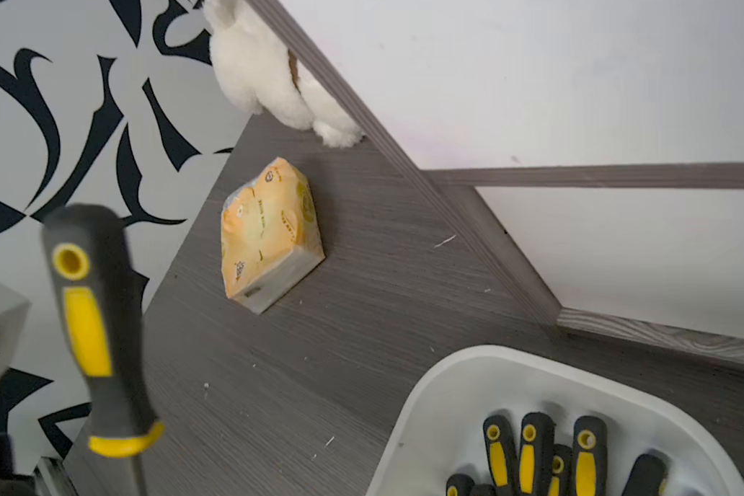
Operator: Test: the yellow tissue pack located at <270, 234> width greater than 200 millimetres?
Options: Yes | No
Robot: No
